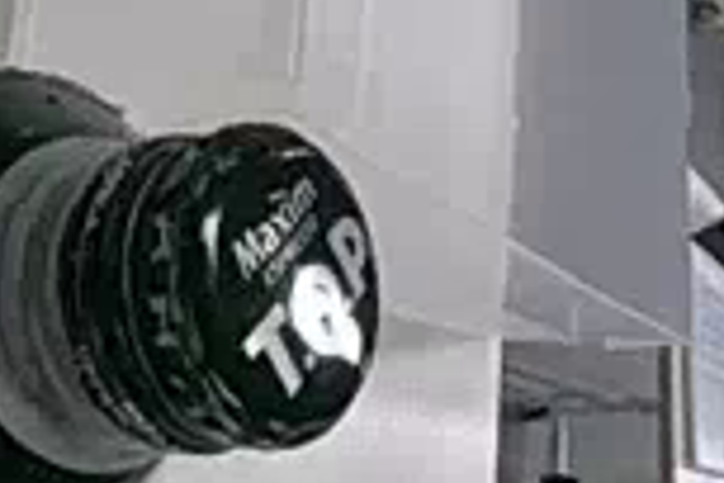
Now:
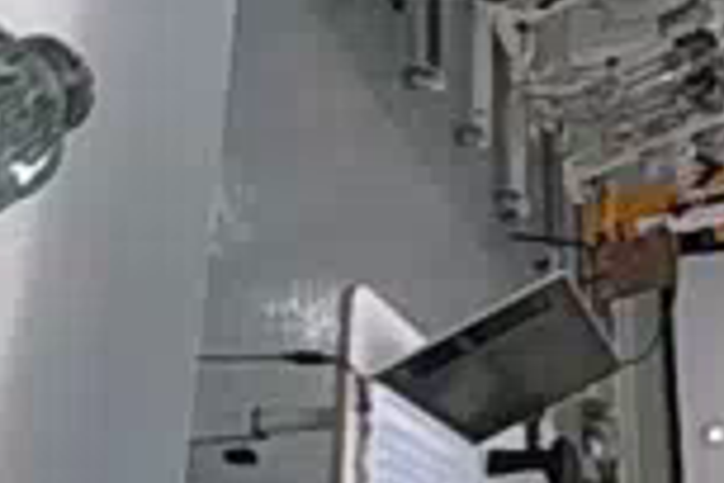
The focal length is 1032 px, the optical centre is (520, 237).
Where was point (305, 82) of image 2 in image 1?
out of view
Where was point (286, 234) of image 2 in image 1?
hidden
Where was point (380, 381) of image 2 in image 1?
[697, 241]
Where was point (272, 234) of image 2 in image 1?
hidden
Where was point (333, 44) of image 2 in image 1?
out of view
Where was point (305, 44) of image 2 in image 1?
out of view
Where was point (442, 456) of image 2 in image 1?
out of view
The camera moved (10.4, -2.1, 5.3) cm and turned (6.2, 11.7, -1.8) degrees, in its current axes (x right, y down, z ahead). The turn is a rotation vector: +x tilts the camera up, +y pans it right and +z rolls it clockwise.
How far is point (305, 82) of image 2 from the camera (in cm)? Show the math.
In image 1: out of view, so can't triangulate
Depth ≈ 276.9 cm
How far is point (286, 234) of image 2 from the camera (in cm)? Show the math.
In image 1: hidden, so can't triangulate
Depth ≈ 255.3 cm
